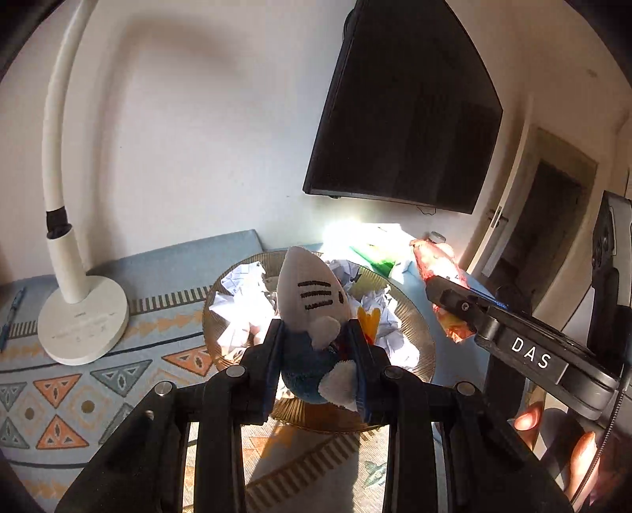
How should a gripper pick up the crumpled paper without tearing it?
Pinch it lightly and lift slowly.
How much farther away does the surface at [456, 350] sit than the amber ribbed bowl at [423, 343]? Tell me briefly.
Looks like 9.9 cm.
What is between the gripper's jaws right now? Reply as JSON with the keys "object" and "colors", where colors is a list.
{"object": "small plush toy", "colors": ["white", "blue"]}
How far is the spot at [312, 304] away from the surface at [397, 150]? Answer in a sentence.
I get 41.2 cm.
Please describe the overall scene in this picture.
A black gripper is positioned around a small plush toy above a round, amber-coloured bowl containing crumpled white paper. The bowl sits on a patterned cloth, with the white base and stem of what looks like a lamp to the left and shiny packets behind it. A dark flat screen is mounted on the pale wall, and a doorway is visible to the right.
